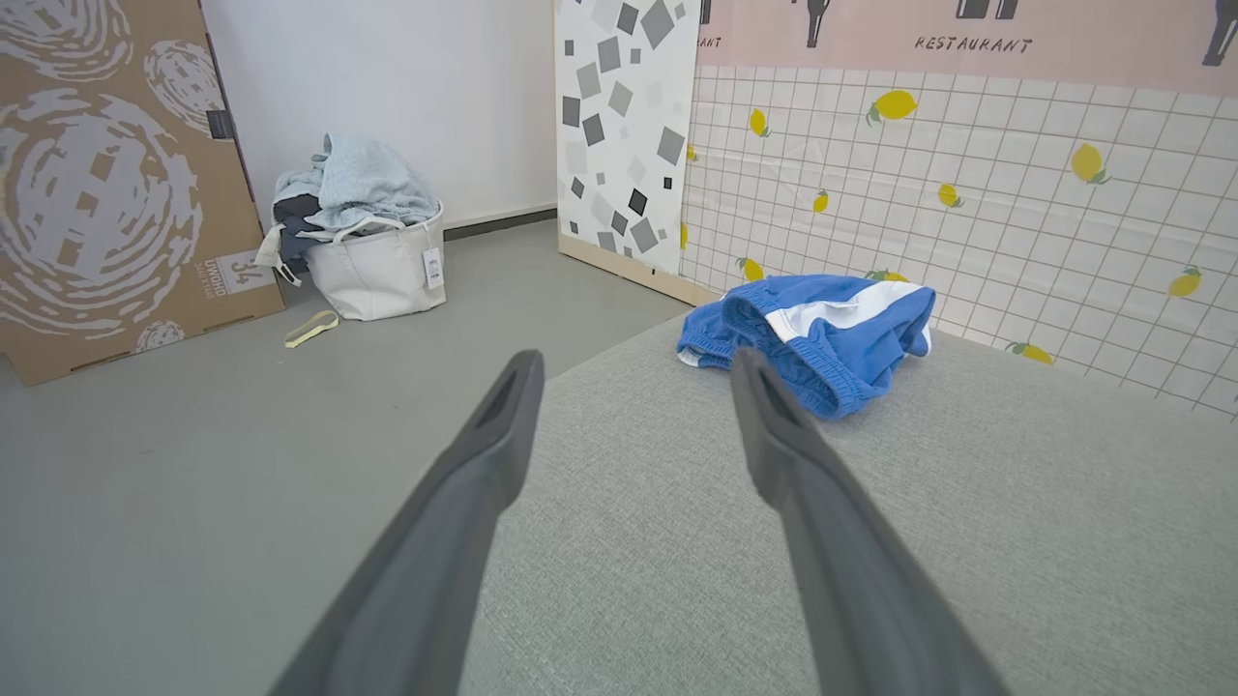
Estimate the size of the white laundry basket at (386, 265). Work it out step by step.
Real size ~ 33.6 cm
Endpoints: (314, 281), (442, 254)
Size in pixels = sqrt((442 - 314)**2 + (281 - 254)**2) = 131 px
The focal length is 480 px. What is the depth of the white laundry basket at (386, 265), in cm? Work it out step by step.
Distance = focal length * real size / size in pixels = 480 * 33.6 / 131 = 123.1 cm
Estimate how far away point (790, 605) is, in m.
0.238
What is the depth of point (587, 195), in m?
1.570
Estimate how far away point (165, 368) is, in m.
1.118
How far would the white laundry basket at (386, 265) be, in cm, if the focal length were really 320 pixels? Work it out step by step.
Distance = focal length * real size / size in pixels = 320 * 33.6 / 131 = 82.1 cm
